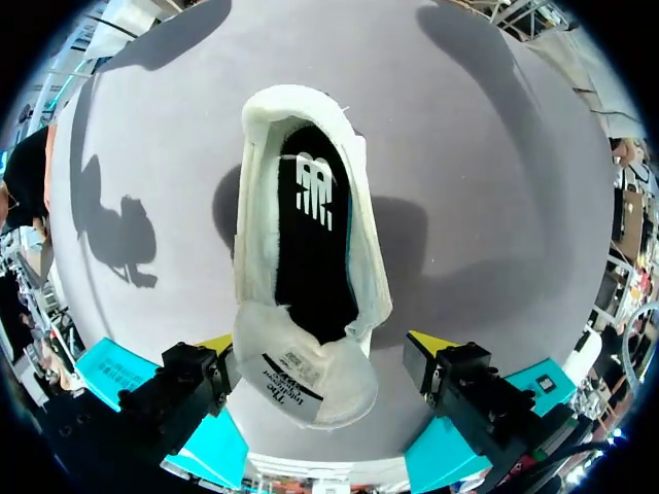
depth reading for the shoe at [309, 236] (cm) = 17
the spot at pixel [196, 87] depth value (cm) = 16
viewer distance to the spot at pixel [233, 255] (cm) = 22
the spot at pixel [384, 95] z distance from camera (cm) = 17
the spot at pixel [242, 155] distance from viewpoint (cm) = 19
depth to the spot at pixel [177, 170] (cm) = 19
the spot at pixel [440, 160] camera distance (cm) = 18
